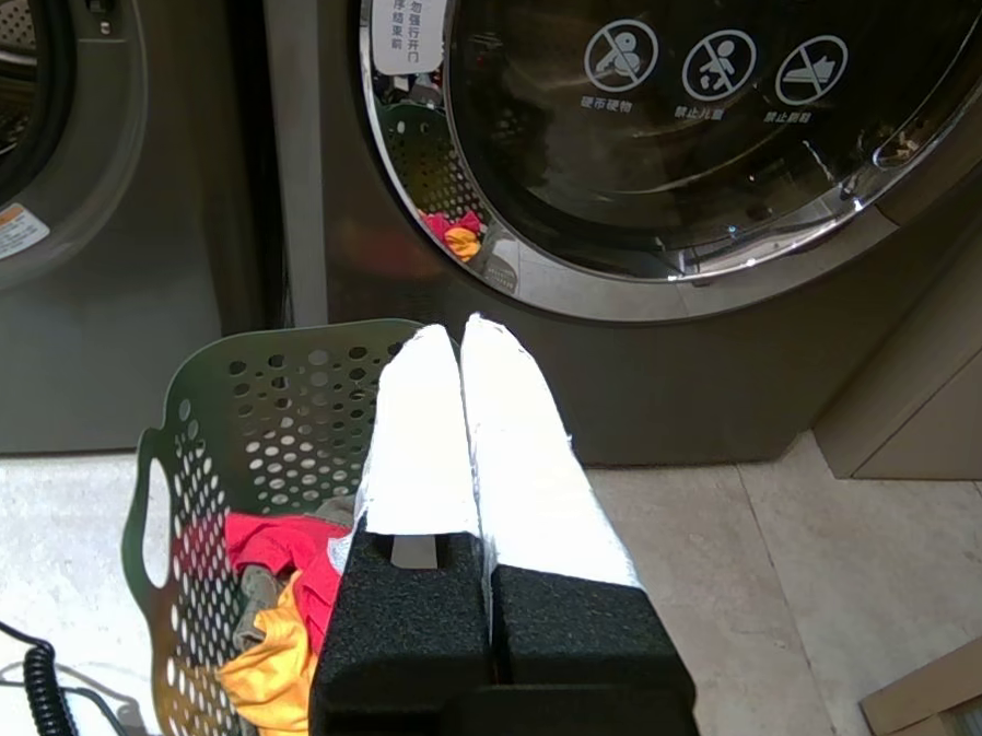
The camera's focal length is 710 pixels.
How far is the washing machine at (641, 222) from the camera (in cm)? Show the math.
Actual span: about 63.5 cm
Edge pixels: (285, 222), (969, 222)
Apparent span = 969 - 285 = 684 px
Distance from the camera = focal length * actual span / apparent span = 710 * 63.5 / 684 = 65.9 cm
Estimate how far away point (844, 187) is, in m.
0.606
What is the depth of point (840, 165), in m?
0.596
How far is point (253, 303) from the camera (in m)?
0.784
